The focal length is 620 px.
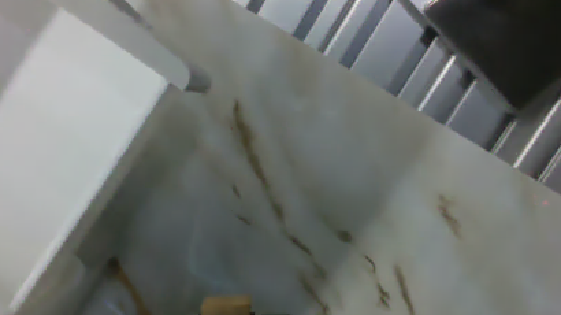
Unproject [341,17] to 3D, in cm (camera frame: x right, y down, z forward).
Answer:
(4.4, -10.2, 45.5)

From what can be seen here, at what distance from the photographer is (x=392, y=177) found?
18.33 inches

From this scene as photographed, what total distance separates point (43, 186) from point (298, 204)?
0.626ft

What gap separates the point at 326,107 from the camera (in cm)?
46.0

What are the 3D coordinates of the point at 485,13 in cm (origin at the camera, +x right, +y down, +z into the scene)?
(14.1, -10.0, 44.2)

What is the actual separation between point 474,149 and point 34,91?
1.006 feet

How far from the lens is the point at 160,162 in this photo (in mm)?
466

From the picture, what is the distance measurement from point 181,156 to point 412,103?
17.6 centimetres

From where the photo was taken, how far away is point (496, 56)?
1.459 ft

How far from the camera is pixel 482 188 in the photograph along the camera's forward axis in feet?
1.528

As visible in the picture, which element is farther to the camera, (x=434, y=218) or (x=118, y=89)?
(x=434, y=218)

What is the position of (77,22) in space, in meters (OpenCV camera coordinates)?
(-0.117, -0.078, 0.351)

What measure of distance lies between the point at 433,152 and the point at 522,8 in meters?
0.115

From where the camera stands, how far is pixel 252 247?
472 mm

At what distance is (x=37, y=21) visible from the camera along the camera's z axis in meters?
0.352

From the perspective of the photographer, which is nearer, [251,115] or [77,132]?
[77,132]

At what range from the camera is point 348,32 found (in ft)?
1.498

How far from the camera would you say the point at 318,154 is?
464 millimetres

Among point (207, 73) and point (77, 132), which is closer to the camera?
point (77, 132)

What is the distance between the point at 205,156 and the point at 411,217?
0.524ft

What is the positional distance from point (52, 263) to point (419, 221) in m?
0.275
